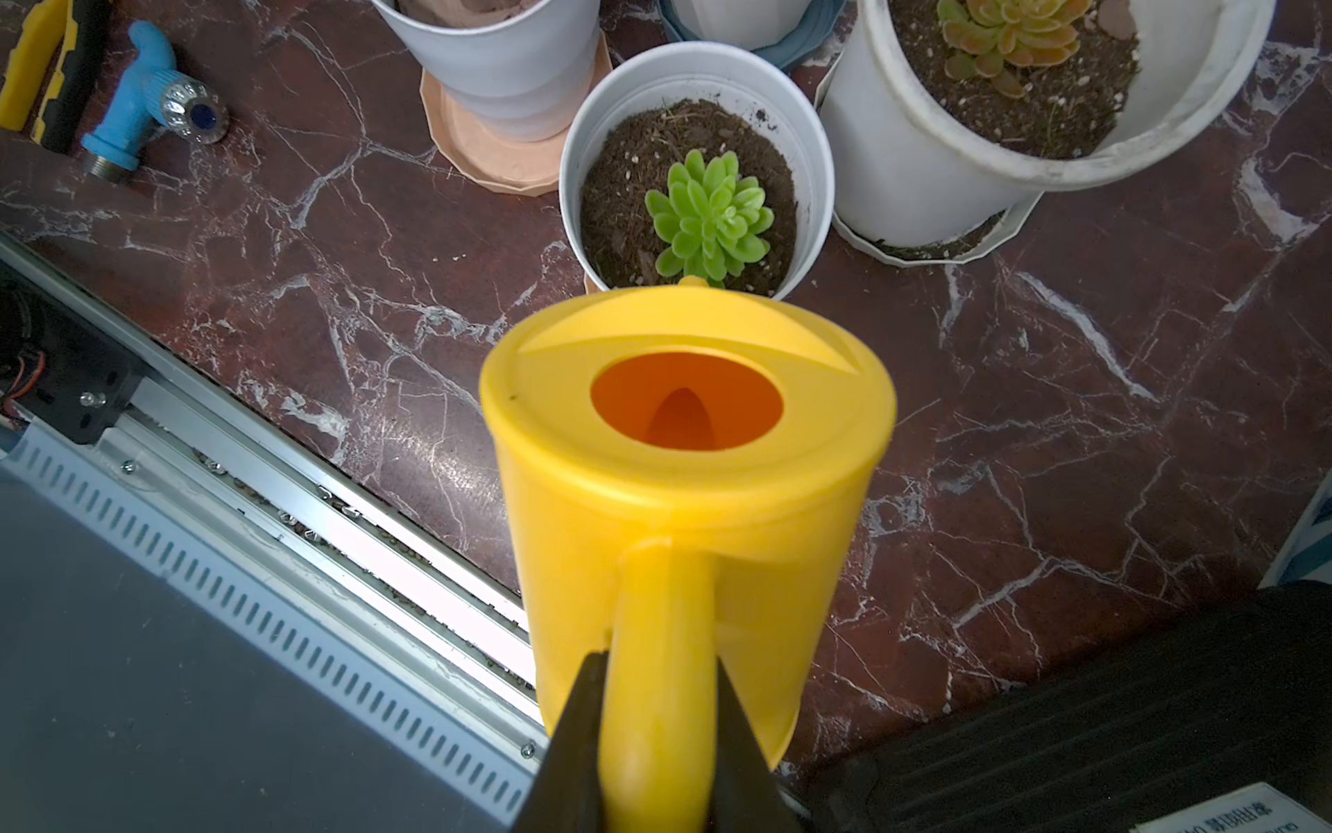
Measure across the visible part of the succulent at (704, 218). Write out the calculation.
True span ≈ 5.9 cm
Opposite edges: (654, 226), (768, 208)
Span in pixels = √((768 − 654)² + (226 − 208)²) = 115 px
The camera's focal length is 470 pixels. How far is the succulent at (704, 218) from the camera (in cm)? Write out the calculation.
Depth = focal length × true span ÷ span in pixels = 470 × 5.9 ÷ 115 = 24.1 cm
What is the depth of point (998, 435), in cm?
33.5
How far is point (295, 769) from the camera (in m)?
0.342
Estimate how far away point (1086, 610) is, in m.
0.333
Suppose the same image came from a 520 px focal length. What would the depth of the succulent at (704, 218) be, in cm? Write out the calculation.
Depth = focal length × true span ÷ span in pixels = 520 × 5.9 ÷ 115 = 26.7 cm
